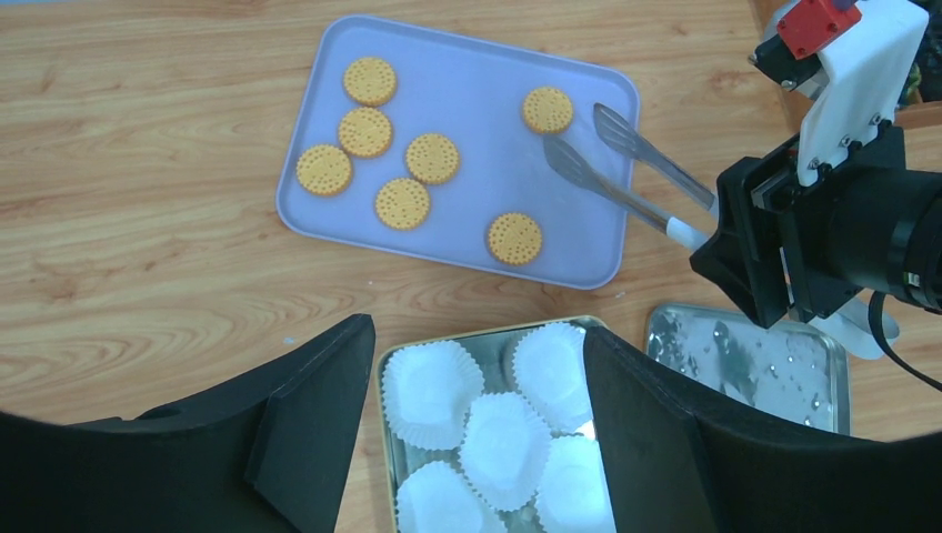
**Question:** If the gripper shifted slightly left, as seen from its camera, would its distance to the cookie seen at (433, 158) become smaller or larger? Format: JSON
**Answer:** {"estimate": "smaller"}

**Question:** Would a sideways shift to the camera's left take the gripper toward or away from the cookie? Format: JSON
**Answer:** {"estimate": "toward"}

